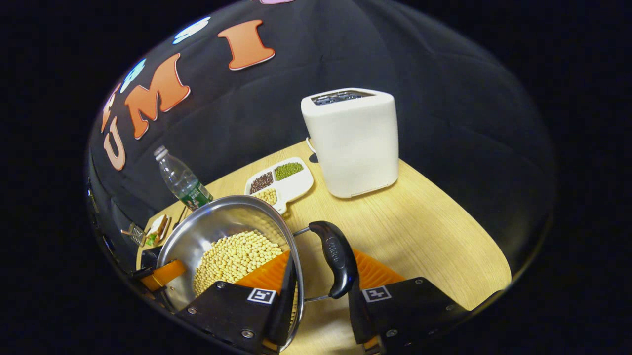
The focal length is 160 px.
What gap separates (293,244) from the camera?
11.4 centimetres

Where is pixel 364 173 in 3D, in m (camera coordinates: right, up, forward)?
(0.062, 0.011, 0.198)

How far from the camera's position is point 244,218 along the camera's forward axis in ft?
0.663

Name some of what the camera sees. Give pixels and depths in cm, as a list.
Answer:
- pot (217,222): 20.6 cm
- white toaster (353,140): 17.0 cm

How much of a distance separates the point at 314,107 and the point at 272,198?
0.189 metres

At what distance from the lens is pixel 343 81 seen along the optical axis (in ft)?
1.522

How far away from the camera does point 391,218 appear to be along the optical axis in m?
0.186

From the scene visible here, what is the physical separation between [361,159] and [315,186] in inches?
4.78

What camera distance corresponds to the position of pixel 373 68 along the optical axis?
43.6 centimetres

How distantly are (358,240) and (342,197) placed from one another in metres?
0.076

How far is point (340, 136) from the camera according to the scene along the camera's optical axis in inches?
6.58

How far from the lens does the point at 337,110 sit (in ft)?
0.488

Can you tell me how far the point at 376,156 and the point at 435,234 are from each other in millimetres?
137

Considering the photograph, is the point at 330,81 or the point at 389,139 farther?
the point at 330,81

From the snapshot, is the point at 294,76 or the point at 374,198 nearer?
the point at 374,198

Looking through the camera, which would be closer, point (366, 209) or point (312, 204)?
point (366, 209)

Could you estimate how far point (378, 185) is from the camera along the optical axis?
212 millimetres

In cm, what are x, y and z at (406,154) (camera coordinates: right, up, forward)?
(42.5, 14.7, 65.5)
